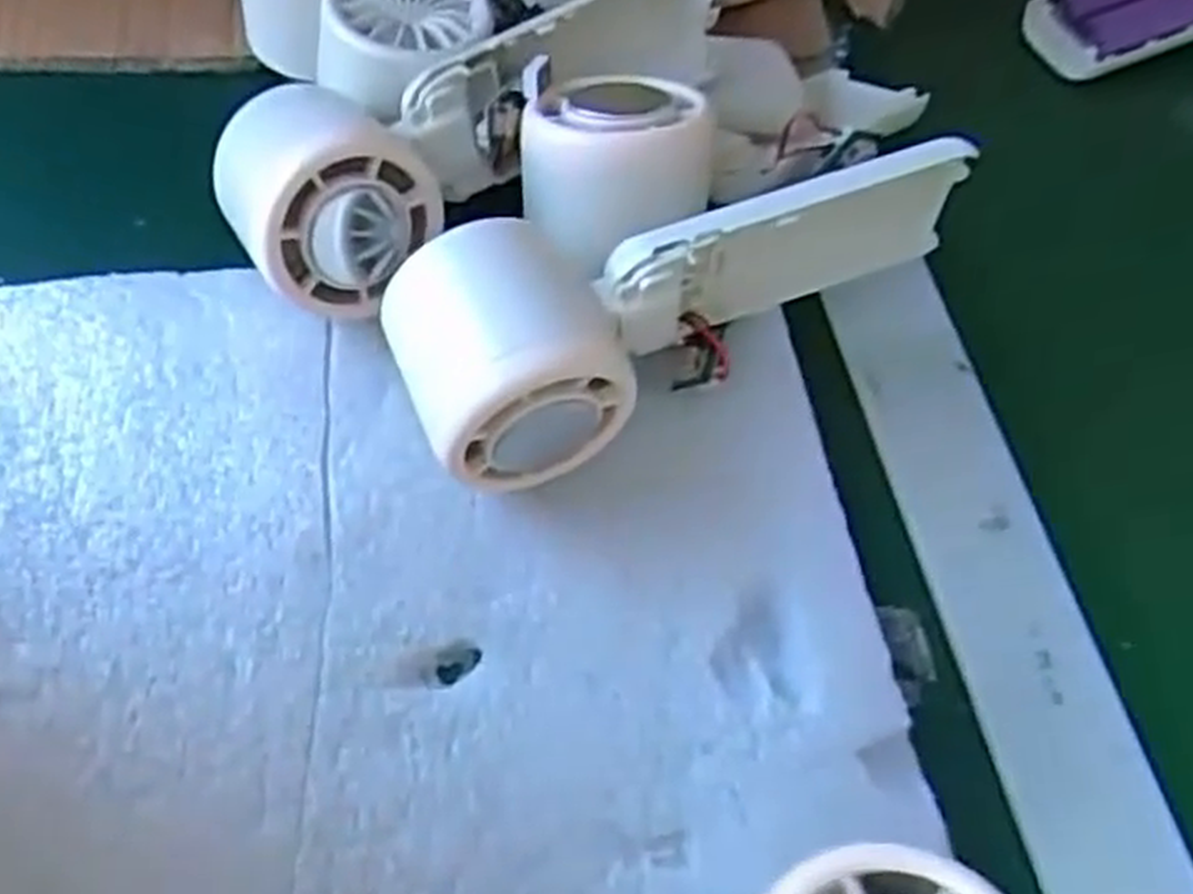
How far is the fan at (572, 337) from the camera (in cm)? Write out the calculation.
Endpoints: (418, 416), (970, 142)
True size ≈ 17.2 cm
Size in pixels = √((970 - 418)² + (416 - 142)²) = 616 px
Focal length ≈ 1130 px
Distance = focal length · true size / size in pixels = 1130 · 17.2 / 616 = 31.6 cm
